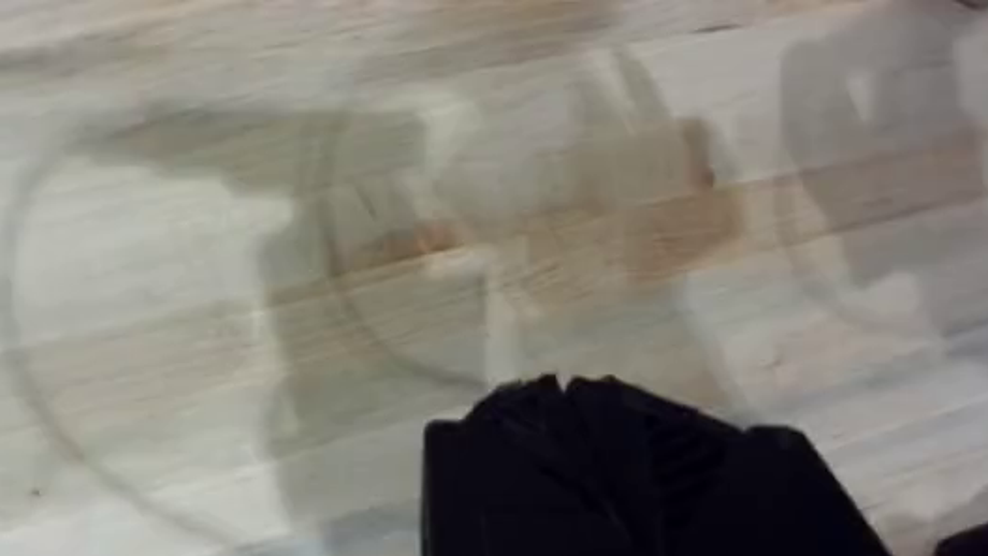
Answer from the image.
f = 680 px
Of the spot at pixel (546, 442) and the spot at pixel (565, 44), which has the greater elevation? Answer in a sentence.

The spot at pixel (546, 442) is higher.

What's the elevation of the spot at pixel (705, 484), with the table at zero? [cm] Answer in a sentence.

It's 27.6 cm up.

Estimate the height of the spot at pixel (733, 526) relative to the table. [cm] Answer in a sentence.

It's 28.6 cm up.

